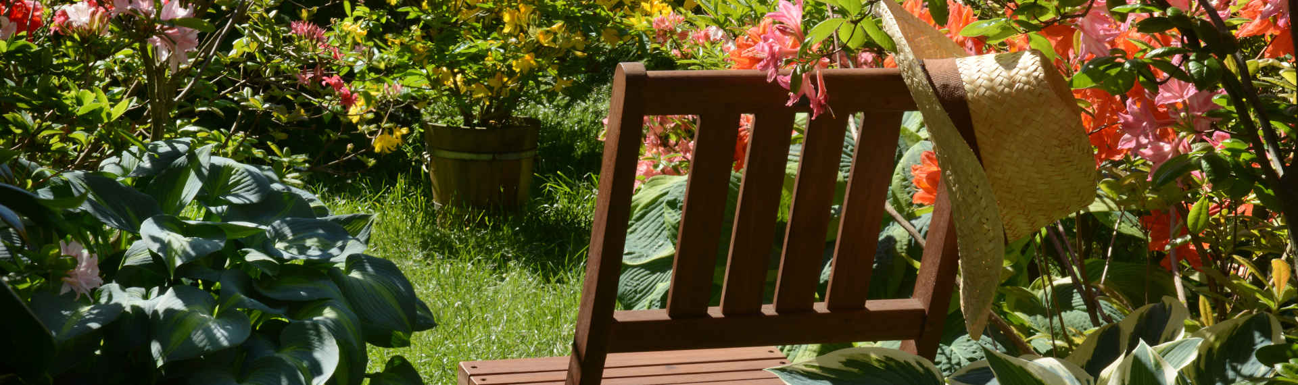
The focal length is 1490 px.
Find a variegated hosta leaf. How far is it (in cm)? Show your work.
Pixel: (1131, 335)
Endpoints: (1072, 362), (1186, 309)
Size in the image = √((1186 - 1072)² + (362 - 309)²) = 126 px
Actual size ≈ 18.0 cm
Distance from the camera = focal length × actual size / size in the image = 1490 × 18.0 / 126 = 212.9 cm
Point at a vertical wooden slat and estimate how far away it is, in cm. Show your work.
Pixel: (704, 214)
Endpoints: (685, 315), (722, 105)
Size in the image = √((722 - 685)² + (315 - 105)²) = 213 px
Actual size ≈ 29.5 cm
Distance from the camera = focal length × actual size / size in the image = 1490 × 29.5 / 213 = 206.4 cm
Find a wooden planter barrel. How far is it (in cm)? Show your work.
Pixel: (482, 165)
Endpoints: (428, 166), (531, 163)
Size in the image = √((531 - 428)² + (166 - 163)²) = 103 px
Actual size ≈ 32.4 cm
Distance from the camera = focal length × actual size / size in the image = 1490 × 32.4 / 103 = 468.7 cm
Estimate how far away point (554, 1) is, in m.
4.769
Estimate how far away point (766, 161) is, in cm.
204.8
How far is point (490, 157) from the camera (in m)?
4.674
